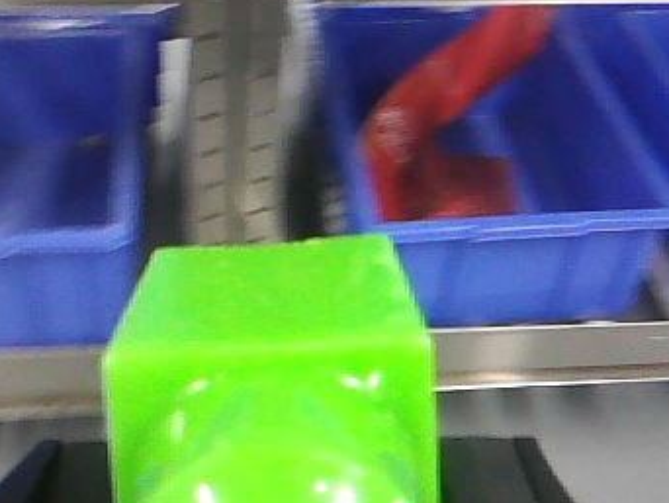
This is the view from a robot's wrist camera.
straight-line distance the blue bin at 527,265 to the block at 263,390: 93.7 cm
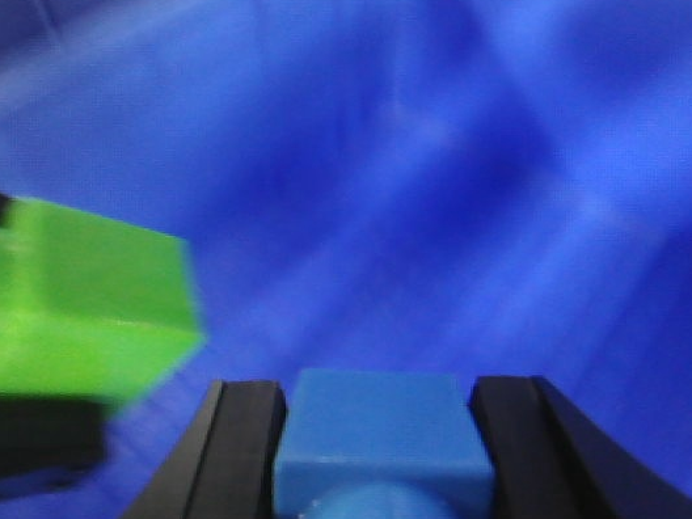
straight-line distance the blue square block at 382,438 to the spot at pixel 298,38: 31.5 cm
